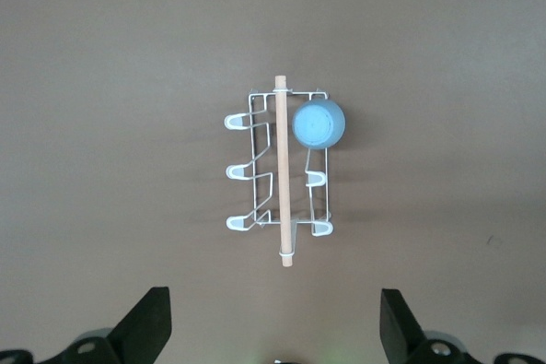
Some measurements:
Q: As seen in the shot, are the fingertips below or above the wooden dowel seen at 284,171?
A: The fingertips appear below the wooden dowel seen at 284,171 in the shot.
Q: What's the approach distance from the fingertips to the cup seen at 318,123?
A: Looks like 12.0 in.
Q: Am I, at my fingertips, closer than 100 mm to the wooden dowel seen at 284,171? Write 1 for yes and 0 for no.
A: 0
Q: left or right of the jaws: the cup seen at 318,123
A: Looks like right.
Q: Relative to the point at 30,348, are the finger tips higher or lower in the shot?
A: The finger tips are higher in the shot.
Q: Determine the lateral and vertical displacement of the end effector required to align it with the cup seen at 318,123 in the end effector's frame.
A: Move 1.4 in right and 4.0 in up.
